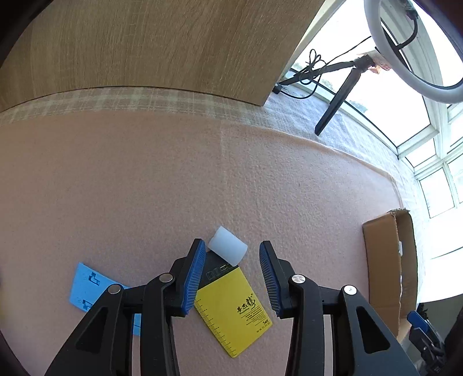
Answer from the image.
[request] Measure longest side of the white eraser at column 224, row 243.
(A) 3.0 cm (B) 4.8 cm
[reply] (A) 3.0 cm
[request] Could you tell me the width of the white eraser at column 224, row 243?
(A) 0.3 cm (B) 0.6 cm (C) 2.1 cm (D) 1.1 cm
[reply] (C) 2.1 cm
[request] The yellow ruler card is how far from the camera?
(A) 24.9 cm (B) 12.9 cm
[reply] (B) 12.9 cm
